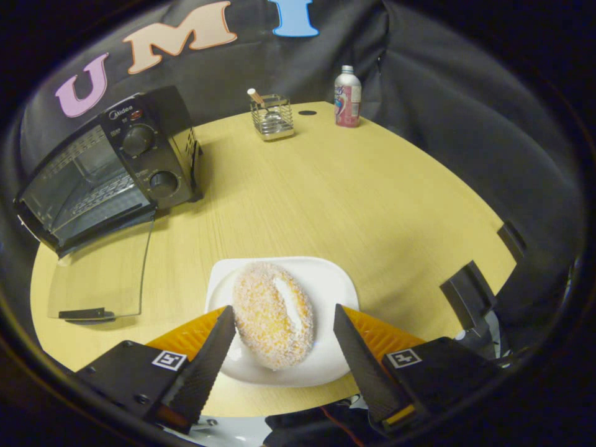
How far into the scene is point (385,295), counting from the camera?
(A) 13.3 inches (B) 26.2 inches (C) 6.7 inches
(C)

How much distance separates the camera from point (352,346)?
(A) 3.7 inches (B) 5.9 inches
(A)

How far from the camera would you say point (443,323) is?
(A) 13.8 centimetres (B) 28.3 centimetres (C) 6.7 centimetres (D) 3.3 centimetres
(A)

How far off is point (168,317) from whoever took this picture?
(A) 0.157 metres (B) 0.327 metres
(A)

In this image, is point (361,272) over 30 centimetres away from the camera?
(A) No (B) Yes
(A)

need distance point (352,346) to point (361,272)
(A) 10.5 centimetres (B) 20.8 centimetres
(A)

